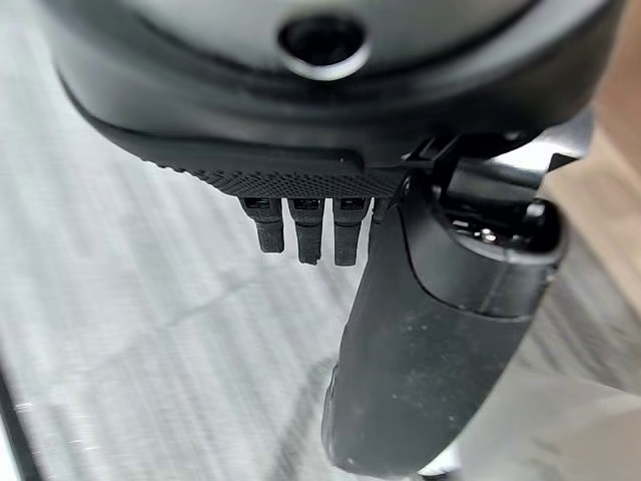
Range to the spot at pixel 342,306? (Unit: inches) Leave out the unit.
24.4
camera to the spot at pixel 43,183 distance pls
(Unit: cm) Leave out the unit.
72.2
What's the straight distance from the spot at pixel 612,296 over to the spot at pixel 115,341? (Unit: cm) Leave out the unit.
100.9
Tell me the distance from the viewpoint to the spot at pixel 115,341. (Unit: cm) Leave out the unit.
63.4
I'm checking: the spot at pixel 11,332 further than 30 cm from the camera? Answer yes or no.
yes
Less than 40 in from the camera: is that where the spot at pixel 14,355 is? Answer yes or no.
yes
